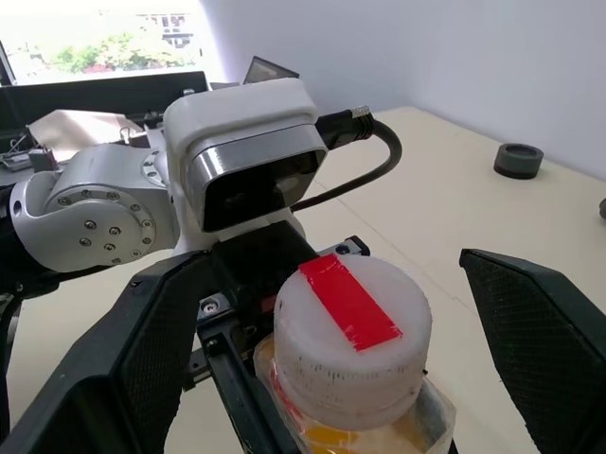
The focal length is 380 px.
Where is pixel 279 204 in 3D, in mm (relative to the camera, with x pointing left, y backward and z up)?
(7, -134, 8)

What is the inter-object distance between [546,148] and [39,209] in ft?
2.16

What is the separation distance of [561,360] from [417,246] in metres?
0.35

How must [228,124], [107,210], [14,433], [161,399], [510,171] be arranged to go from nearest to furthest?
[14,433]
[161,399]
[228,124]
[107,210]
[510,171]

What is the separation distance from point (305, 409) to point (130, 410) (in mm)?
42

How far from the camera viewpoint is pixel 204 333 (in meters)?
0.13

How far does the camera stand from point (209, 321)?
12.9 centimetres

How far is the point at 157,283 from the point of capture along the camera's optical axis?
76 mm

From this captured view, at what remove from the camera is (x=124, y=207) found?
179 millimetres

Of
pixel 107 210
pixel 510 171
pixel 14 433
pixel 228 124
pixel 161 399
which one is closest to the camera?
pixel 14 433

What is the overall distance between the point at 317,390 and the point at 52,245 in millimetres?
161

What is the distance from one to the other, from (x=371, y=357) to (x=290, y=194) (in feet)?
0.23

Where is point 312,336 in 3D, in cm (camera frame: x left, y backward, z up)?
(-0.3, -8.2, -2.4)

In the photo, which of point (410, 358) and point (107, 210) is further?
point (107, 210)

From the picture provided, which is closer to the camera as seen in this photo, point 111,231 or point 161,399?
point 161,399

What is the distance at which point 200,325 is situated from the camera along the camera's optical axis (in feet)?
0.42

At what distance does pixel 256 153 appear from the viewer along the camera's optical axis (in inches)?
3.96

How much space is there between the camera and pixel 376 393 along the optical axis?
0.256 feet

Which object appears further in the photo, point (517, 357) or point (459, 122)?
point (459, 122)

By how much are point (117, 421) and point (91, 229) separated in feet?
0.47

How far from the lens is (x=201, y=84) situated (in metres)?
1.27

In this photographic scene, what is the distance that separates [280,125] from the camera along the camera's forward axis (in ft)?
0.35

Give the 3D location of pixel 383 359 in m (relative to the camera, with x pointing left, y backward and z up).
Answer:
(-0.018, -0.077, -0.027)
